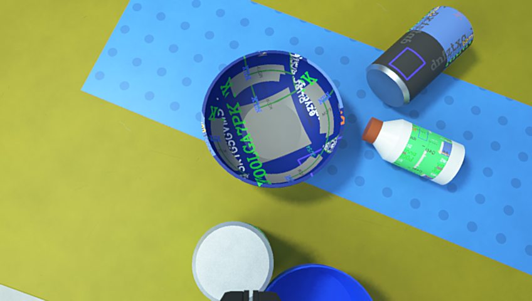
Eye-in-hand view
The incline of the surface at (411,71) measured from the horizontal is 14 deg.
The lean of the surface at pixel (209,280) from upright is 90 deg.
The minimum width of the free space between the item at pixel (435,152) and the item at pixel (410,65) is 0.7 in.
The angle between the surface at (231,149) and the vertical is 46 deg.
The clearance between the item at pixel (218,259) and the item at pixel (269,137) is 1.6 in.
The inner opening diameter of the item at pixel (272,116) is 6.0 in.
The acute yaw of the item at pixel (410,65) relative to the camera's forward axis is 45 deg.
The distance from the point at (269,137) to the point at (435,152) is 7.6 in.
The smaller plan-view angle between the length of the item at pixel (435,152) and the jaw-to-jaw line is 24 deg.
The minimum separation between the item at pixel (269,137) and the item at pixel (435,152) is 1.4 in.
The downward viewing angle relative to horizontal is 78 deg.
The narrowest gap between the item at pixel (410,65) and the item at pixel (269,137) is 2.3 in.
